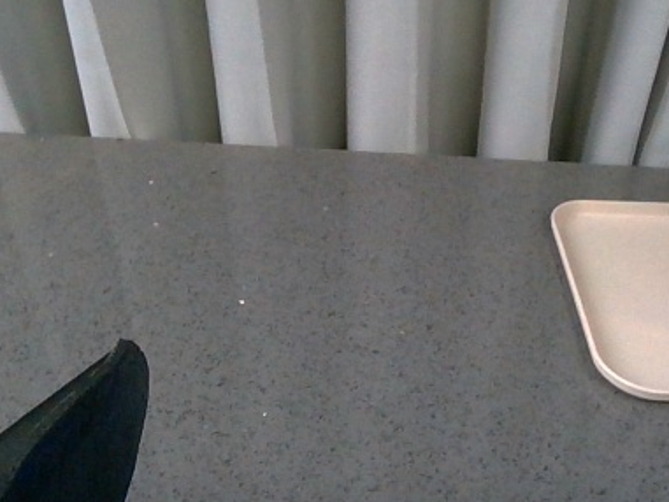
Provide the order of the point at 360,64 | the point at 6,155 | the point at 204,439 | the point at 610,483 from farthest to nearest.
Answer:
the point at 6,155, the point at 360,64, the point at 204,439, the point at 610,483

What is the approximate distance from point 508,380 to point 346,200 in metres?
0.243

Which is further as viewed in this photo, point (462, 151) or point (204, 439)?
point (462, 151)

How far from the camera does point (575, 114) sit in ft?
2.243

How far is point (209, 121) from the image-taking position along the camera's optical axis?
742mm

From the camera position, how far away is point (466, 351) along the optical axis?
45.0 centimetres

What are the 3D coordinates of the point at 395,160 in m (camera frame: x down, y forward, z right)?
(-0.089, 0.682, 0.061)

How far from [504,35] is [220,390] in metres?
0.402

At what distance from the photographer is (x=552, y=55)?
617 mm

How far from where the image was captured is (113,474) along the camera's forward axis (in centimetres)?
9.1

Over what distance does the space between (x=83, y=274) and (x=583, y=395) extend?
1.180 feet

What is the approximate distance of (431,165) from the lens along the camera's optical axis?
67.5 centimetres

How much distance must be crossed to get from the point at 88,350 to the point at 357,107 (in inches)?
13.94

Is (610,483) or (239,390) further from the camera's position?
(239,390)

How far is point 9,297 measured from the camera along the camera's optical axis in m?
0.507

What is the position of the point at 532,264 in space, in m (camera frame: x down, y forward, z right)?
(0.010, 0.531, 0.152)

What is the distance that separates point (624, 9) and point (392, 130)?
0.774 ft

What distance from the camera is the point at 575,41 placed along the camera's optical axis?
63.6 centimetres

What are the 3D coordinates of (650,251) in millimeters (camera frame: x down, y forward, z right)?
(1, 542, 249)

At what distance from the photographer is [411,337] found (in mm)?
463

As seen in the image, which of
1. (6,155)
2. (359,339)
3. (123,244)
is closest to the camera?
(359,339)

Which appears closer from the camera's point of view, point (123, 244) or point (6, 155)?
point (123, 244)

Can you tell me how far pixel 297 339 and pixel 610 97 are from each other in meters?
0.387
